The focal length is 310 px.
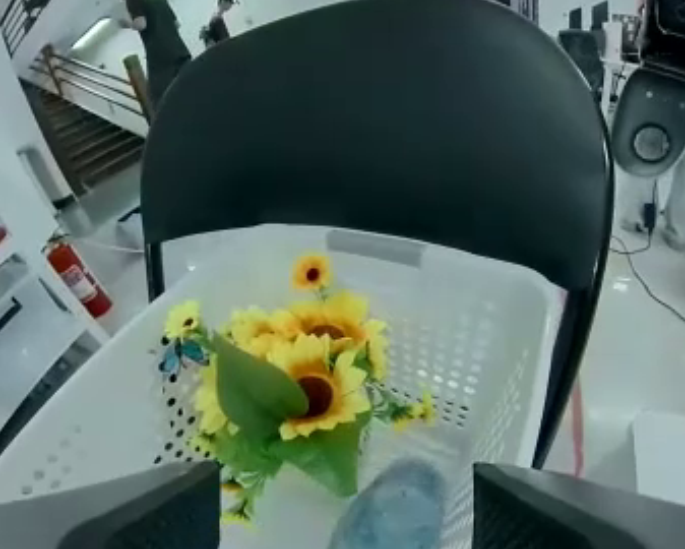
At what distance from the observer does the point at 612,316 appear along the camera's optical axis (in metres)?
0.844

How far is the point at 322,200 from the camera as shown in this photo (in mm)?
246

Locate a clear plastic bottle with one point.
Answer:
(383, 547)

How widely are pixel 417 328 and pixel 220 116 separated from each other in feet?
0.844

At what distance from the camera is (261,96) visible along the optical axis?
0.243m

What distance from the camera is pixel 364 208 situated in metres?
0.231

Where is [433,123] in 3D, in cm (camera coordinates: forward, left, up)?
(19.1, -6.0, 10.1)

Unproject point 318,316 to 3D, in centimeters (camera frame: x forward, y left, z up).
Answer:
(25.3, 2.0, -3.5)

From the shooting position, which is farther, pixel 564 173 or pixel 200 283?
pixel 200 283

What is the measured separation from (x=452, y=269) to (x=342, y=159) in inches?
4.49

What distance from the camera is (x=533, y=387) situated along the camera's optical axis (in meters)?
0.114

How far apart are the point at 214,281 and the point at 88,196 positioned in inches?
147.48

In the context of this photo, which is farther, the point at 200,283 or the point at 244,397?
the point at 200,283

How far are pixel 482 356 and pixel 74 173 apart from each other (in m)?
4.104

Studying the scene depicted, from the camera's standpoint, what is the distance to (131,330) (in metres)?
0.200

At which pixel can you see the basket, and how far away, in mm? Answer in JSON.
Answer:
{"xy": [505, 334], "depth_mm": 187}

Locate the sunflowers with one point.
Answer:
[291,364]

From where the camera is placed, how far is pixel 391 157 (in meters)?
0.210

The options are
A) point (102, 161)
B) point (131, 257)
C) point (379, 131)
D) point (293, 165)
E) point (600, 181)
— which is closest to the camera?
point (600, 181)

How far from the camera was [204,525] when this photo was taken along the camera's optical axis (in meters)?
0.067
